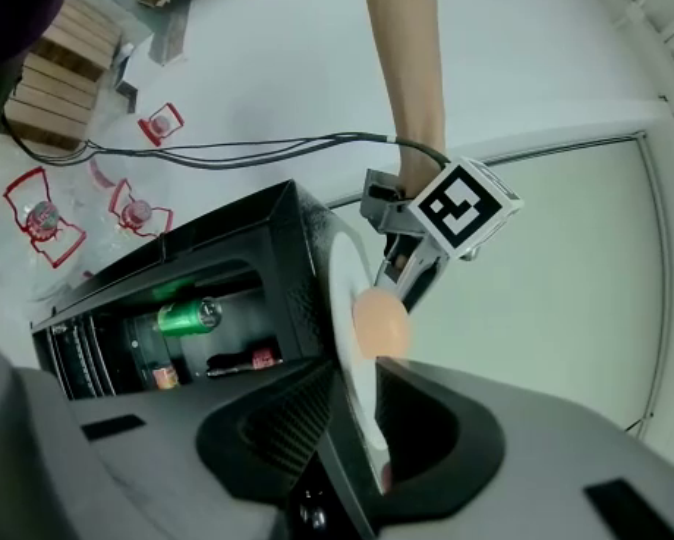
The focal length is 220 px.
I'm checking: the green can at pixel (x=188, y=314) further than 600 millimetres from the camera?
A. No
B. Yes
A
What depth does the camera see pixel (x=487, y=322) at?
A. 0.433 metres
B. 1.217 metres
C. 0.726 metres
C
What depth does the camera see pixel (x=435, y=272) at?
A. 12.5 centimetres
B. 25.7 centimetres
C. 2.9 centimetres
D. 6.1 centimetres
B
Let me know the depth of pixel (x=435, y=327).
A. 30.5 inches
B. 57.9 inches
A
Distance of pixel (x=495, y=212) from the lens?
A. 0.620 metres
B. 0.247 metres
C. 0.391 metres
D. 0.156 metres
D
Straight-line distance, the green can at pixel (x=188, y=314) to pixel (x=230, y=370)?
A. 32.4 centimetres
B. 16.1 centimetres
B
